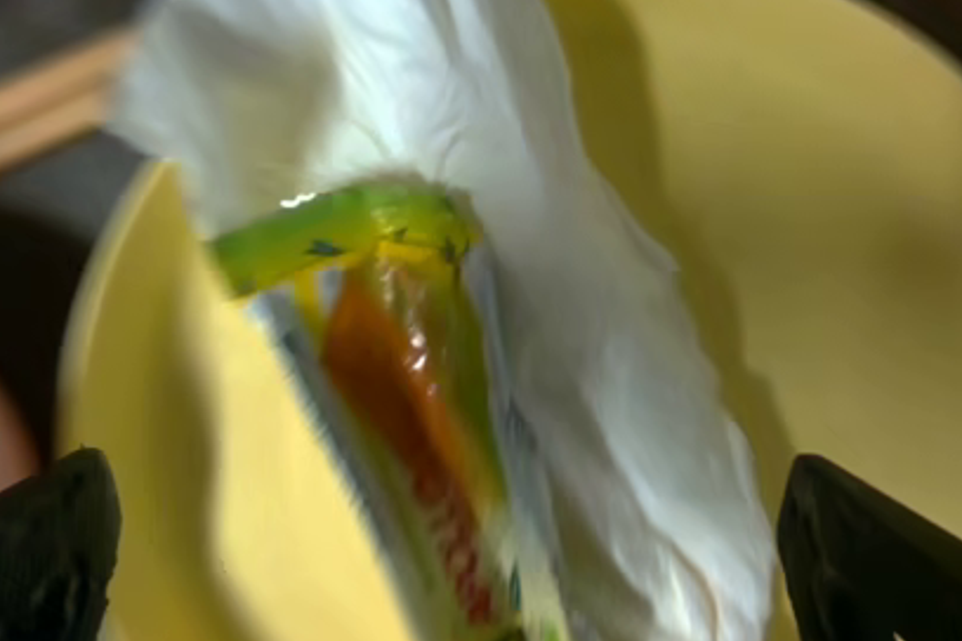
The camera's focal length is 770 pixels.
* **forward gap from the jaw tips along the tool axis to the round yellow plate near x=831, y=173 (centimetres):** 6.4
* **the round yellow plate horizontal offset from tool tip (centimetres):** right 7.3
